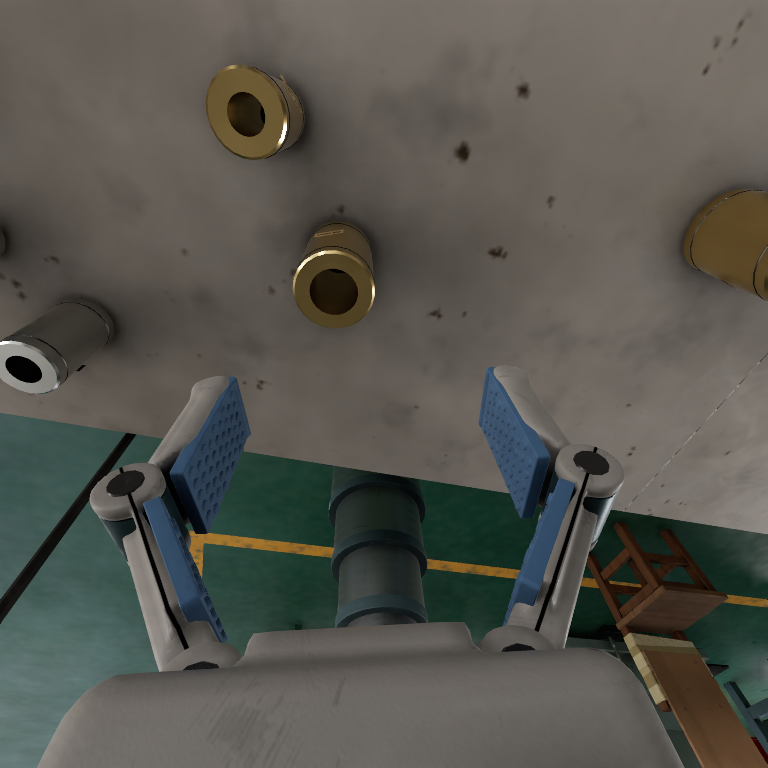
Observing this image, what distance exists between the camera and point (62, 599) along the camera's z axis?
1.90 metres

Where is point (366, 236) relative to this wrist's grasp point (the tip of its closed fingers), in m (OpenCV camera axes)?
(-0.005, -0.107, 0.130)

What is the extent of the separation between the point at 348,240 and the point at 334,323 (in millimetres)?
47

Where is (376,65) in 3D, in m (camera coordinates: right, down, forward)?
(-0.004, -0.173, 0.216)

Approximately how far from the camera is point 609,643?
2.33m

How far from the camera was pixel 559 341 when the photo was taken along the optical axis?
31.8 cm

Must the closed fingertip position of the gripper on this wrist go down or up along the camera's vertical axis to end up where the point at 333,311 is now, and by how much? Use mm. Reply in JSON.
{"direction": "up", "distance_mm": 49}

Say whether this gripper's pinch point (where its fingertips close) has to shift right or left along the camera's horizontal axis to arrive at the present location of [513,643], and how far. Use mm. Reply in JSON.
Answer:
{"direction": "right", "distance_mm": 27}

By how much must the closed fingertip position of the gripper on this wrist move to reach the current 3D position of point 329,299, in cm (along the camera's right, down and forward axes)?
(-2.6, -5.9, 10.1)

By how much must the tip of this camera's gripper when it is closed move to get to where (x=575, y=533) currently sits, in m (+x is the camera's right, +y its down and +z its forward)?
(0.048, 0.024, -0.050)

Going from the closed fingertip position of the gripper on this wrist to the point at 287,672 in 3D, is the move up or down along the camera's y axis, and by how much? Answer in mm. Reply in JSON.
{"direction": "down", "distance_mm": 27}

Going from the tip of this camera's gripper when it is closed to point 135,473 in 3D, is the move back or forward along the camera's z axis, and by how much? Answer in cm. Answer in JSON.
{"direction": "back", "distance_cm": 4.2}

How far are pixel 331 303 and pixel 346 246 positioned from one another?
0.04 meters

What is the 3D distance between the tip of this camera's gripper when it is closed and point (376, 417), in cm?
21.8

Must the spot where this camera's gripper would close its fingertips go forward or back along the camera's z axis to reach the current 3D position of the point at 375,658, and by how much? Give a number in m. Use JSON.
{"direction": "back", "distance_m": 0.084}

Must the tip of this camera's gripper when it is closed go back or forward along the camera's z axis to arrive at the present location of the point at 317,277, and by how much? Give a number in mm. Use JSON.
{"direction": "forward", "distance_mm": 109}

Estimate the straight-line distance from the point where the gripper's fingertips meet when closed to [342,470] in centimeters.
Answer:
56.4

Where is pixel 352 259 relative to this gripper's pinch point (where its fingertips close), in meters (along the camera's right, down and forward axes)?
(-0.009, -0.072, 0.068)

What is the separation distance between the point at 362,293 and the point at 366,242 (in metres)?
0.06

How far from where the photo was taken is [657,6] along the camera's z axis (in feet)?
0.68
